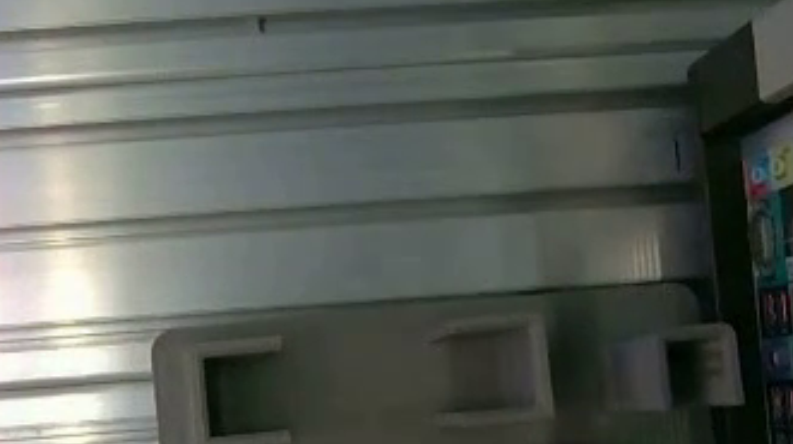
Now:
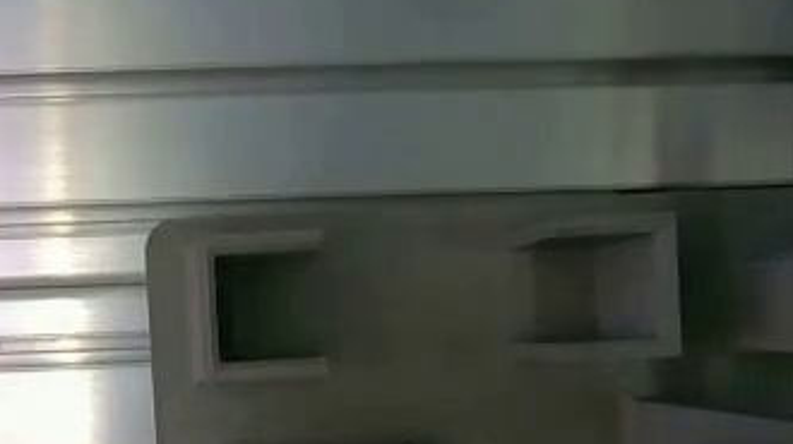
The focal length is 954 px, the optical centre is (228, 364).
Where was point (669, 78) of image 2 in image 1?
[546, 206]
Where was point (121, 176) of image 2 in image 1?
[130, 298]
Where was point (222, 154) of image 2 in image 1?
[207, 278]
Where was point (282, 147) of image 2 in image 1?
[253, 271]
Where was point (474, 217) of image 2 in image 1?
[402, 318]
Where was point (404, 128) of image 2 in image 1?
[345, 253]
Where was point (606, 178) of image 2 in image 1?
[503, 284]
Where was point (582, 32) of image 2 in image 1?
[477, 175]
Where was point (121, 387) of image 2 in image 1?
out of view
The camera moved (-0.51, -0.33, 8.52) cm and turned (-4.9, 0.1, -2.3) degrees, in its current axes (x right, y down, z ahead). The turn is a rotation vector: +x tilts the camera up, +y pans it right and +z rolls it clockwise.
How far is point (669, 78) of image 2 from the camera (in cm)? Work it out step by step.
In image 1: (546, 206)
Lens distortion: small
Without the rotation = (546, 206) rotated by (4.9, -0.1, 2.3) degrees = (558, 134)
Disparity in x = 558 - 669 = -111 px
Pixels from centre = 558 - 228 = 330 px
Depth = (focal length · move right - pixels from centre · move ahead) / disparity = (954 · (-0.51) - 330 · 8.52) / (-111) = (-486.54 - 2811.6) / (-111) = -3298.14 / (-111) = 29.7 cm
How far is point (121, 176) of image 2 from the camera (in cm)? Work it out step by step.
In image 1: (130, 298)
Lens distortion: small
Without the rotation = (130, 298) rotated by (4.9, -0.1, 2.3) degrees = (132, 211)
Disparity in y = 211 - 176 = 35 px
Pixels from centre = 211 - 364 = -153 px
Depth = (focal length · move down - pixels from centre · move ahead) / disparity = (954 · (-0.33) - (-153) · 8.52) / 35 = (-314.82 - (-1303.56)) / 35 = 988.74 / 35 = 28.2 cm
